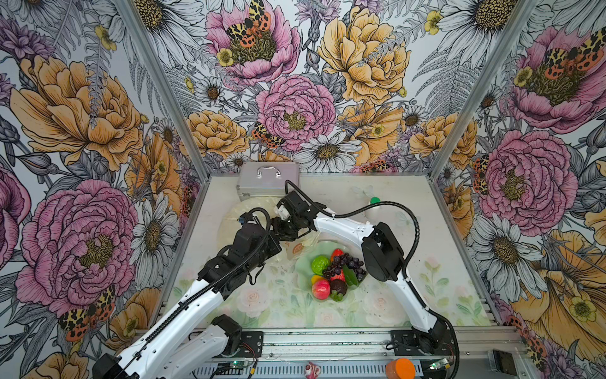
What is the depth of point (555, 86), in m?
0.664
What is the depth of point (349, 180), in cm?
122.3
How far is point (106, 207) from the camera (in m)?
0.669
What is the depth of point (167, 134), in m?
0.968
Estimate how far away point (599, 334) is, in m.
0.563
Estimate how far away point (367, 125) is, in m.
1.078
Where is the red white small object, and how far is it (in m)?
(311, 371), 0.668 m
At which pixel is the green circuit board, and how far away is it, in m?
(443, 363), 0.720 m
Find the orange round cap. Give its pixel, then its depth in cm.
(402, 368), 62.5 cm
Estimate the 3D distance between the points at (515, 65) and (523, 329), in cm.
85.6
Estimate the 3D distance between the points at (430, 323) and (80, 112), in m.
1.050
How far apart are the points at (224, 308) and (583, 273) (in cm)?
101.7
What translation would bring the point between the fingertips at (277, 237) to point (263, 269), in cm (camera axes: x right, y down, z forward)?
-2.3, 6.9, -12.0
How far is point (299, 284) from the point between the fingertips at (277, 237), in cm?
19.5
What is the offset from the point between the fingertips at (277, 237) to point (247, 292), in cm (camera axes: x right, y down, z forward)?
-12.0, 21.0, 7.8
